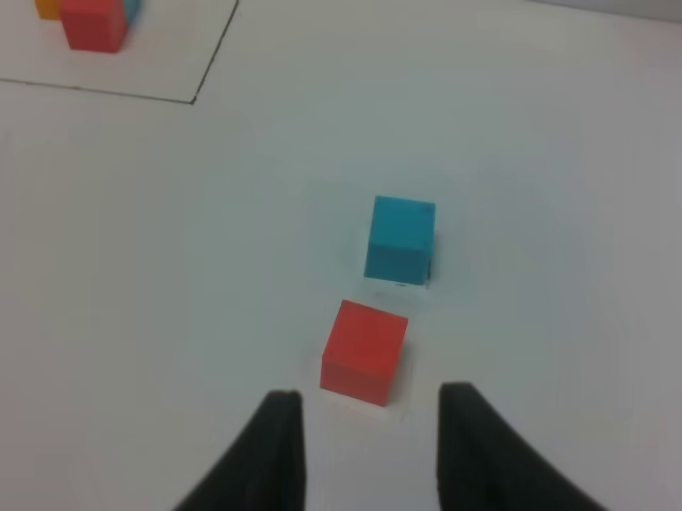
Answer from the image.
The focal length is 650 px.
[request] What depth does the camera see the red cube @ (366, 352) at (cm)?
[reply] 36.3
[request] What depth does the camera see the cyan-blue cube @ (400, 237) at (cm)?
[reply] 41.1
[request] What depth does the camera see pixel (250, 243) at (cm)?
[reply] 44.8
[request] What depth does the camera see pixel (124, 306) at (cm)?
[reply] 40.9
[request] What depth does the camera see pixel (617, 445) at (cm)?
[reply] 38.1
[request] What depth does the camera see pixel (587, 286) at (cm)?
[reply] 45.0
